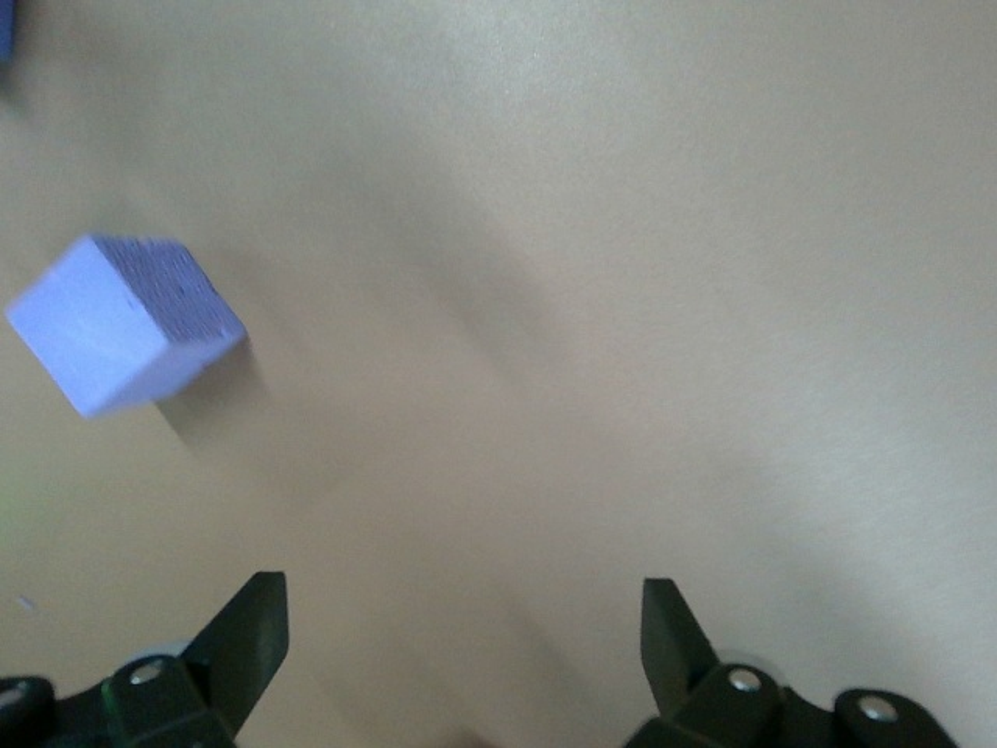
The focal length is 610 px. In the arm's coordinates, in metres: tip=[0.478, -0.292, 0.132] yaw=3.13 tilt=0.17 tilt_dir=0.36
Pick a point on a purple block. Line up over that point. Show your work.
Purple block: at (122, 320)
Going straight down, the gripper lands at: (528, 464)
Error right in the image ≈ -0.170 m
Error up in the image ≈ 0.075 m
Image right, in the arm's axes = (cos(yaw), sin(yaw)) = (cos(3.13), sin(3.13)) = (-1.000, 0.012)
Image up, in the arm's axes = (-sin(yaw), cos(yaw)) = (-0.012, -1.000)
Move = error right × image right + error up × image up = -0.170 × (-1.000, 0.012) + 0.075 × (-0.012, -1.000) = (0.169, -0.077) m
New position = tip + move = (0.478, -0.292) + (0.169, -0.077) = (0.647, -0.369) m
Length of the move = √(0.169² + (-0.077)²) = 0.186 m
Already lined up (within 0.02 m)? 0.186 ≥ 0.02, so no
